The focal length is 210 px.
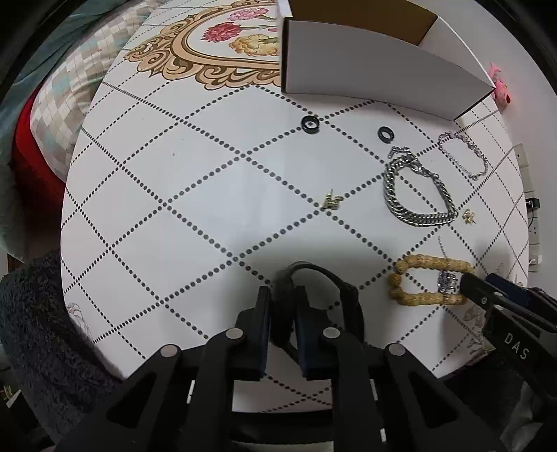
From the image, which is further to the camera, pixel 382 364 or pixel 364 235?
pixel 364 235

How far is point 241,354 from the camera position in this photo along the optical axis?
0.232ft

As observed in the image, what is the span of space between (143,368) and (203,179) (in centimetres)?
11.7

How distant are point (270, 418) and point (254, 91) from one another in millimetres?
257

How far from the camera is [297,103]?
0.451ft

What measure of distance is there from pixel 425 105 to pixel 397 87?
4.0 centimetres

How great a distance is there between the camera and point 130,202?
0.131m

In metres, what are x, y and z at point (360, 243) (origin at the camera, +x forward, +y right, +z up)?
(0.132, 0.052, -0.005)

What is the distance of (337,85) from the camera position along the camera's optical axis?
0.130 m

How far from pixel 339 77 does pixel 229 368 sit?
18.4cm

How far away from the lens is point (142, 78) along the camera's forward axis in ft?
0.453

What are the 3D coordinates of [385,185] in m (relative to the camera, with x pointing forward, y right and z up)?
(0.132, 0.073, 0.035)

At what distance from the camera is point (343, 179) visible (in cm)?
13.5

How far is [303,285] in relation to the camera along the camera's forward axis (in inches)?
4.90

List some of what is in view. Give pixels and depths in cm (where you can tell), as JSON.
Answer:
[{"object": "black band", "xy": [324, 275]}, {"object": "open white box", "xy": [366, 66], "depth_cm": 10.5}, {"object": "white table", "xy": [209, 209], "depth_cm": 13.2}, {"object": "dark fuzzy cover", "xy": [38, 330]}]

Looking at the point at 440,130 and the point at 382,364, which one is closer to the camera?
the point at 382,364

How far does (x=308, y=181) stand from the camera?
0.134 metres
